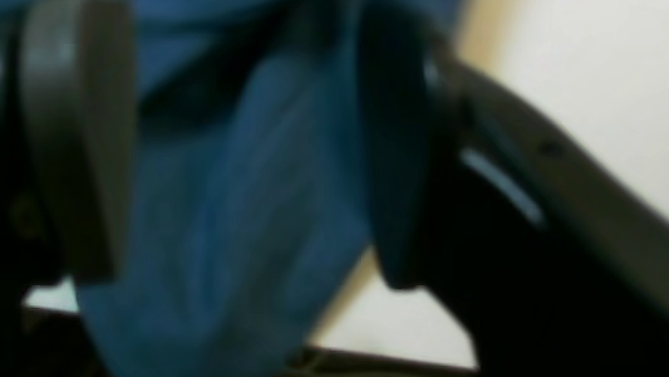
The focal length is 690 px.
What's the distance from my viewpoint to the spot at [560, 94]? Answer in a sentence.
Its depth is about 22.4 cm.
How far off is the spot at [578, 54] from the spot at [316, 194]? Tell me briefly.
About 9.7 cm apart.
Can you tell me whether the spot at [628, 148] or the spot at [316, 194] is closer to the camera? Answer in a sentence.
The spot at [316, 194] is nearer.
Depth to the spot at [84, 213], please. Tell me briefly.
8.6 cm or so.
